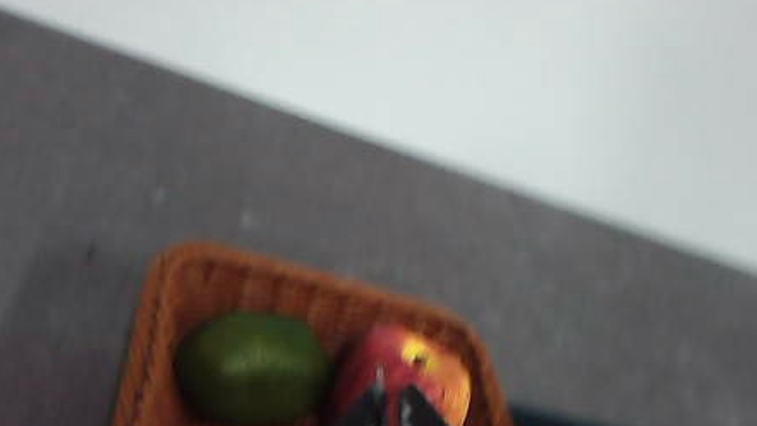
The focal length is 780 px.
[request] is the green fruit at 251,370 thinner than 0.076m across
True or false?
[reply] True.
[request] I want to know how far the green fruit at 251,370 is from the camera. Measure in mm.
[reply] 371mm.
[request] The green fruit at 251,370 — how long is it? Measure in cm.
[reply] 7.6cm.
